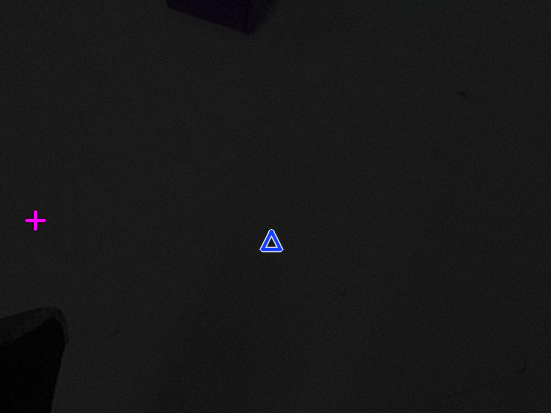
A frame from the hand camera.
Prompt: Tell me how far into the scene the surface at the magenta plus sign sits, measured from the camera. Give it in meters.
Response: 0.191

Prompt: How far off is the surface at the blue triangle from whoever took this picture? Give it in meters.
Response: 0.197

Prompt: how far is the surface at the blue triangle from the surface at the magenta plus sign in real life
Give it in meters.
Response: 0.062

